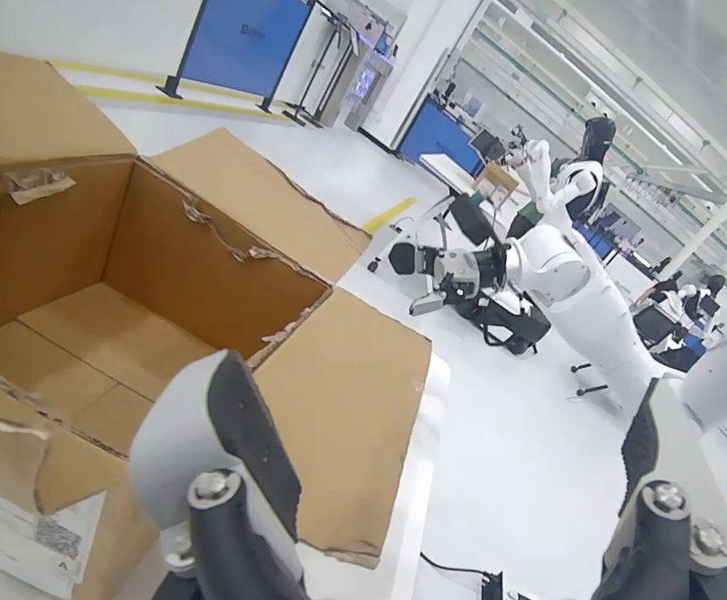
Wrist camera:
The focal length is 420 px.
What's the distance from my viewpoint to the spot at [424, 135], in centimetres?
672.6 centimetres
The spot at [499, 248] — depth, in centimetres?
57.2 centimetres
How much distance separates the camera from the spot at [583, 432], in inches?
96.6 inches
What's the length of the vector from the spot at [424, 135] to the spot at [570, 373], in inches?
188.2 inches
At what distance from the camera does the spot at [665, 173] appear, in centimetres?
658.7 centimetres
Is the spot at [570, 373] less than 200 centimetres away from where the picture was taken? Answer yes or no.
No
